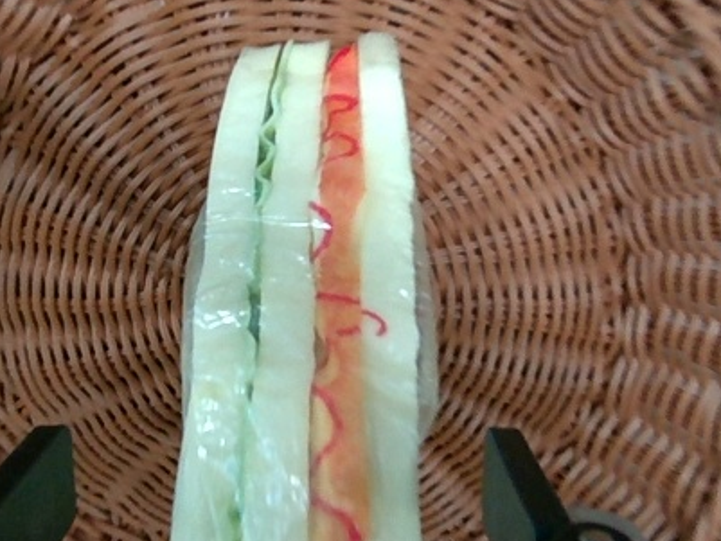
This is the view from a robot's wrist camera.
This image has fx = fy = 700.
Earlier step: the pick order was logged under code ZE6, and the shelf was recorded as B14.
(1) Can you measure the triangular white-bread sandwich at (x=304, y=351) to the spot at pixel (x=72, y=103)? Reply in plain English.
Solution: Best guess: 13 centimeters.
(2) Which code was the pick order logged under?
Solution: The pick order was logged under code ZE6.
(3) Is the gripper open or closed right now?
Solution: The gripper is open, with its two dark fingers spread apart.
(4) Depth reading at the triangular white-bread sandwich at (x=304, y=351)? Reply in plain English.
Solution: About 14 centimeters from the camera.
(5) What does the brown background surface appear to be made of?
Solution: Woven wicker or rattan
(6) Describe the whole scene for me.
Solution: A sandwich in clear plastic wrap lies on a brown woven wicker surface, seen from above. It has pale bread layers with a green frilly filling and an orange-red filling marked with red squiggles. Two dark gripper fingers show at the lower left and right.
